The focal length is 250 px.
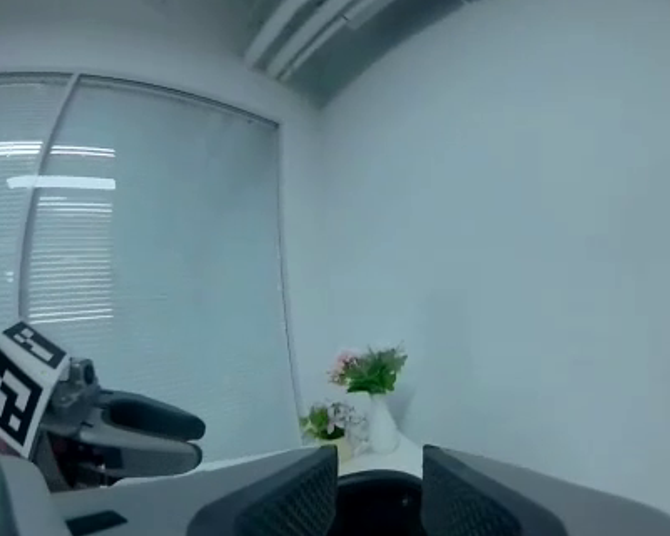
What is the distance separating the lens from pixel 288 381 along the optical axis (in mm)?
1128

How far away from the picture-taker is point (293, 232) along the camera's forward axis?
1330 millimetres

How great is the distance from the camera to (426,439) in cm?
86.0

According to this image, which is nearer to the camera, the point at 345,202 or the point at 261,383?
the point at 261,383

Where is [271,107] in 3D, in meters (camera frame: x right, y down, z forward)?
(-0.385, -0.936, 1.416)

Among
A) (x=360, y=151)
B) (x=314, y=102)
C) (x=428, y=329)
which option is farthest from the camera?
(x=314, y=102)

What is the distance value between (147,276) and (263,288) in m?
0.485

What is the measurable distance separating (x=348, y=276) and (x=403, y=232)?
0.372 m

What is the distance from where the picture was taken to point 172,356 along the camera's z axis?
87.6 cm

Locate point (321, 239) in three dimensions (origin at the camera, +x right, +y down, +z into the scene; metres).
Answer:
(-0.075, -0.158, 1.432)

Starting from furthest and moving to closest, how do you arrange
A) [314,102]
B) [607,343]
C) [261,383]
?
[314,102] → [261,383] → [607,343]

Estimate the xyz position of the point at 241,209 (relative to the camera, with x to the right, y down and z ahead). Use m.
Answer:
(-0.440, -0.281, 1.203)

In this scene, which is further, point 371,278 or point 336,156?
point 336,156

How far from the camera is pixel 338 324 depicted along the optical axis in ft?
4.331

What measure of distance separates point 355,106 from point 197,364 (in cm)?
152.9

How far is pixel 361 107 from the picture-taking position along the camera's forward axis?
1.347 meters

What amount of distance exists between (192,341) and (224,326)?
0.144m

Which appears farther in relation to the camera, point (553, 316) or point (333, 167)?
point (333, 167)

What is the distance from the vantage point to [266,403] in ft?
3.406

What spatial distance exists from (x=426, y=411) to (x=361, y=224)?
0.918m

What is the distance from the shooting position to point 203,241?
106.1cm

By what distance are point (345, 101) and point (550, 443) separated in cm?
195.8

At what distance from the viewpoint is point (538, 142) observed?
66.1cm
